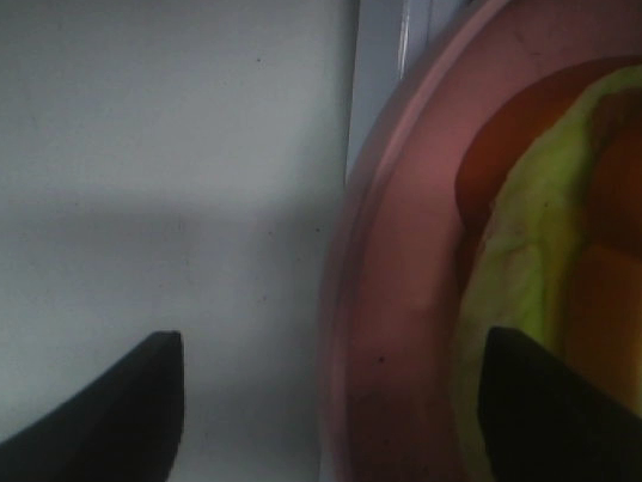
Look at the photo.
Checking: how far is the sandwich near [585, 255] from my camera right now?
a) 3.6 in
b) 11.4 in
c) 2.0 in
d) 6.4 in
Answer:
d
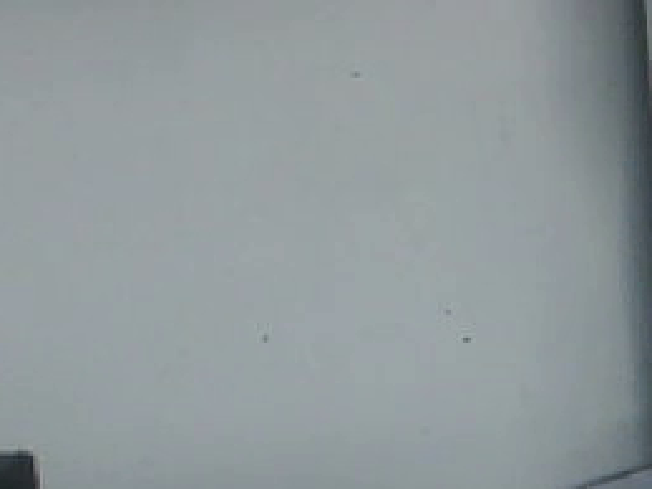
Checking: how far is the point at [227, 308] from my camera right now?
a) 11.5 in
b) 24.2 in
Answer:
a
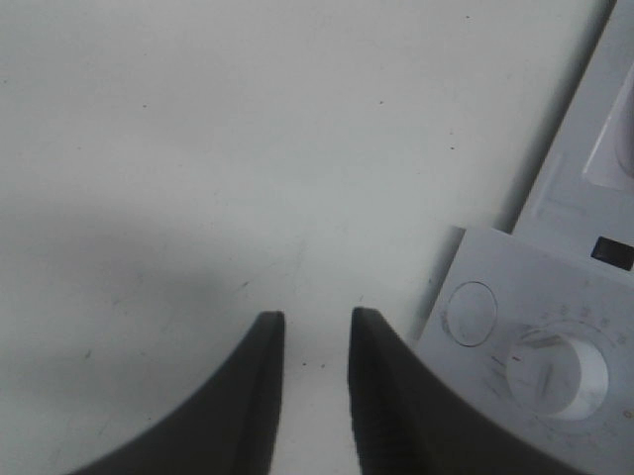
Checking: how far is the dial near [556, 371] from my camera right now?
a) 8.1 in
b) 13.2 in
Answer:
a
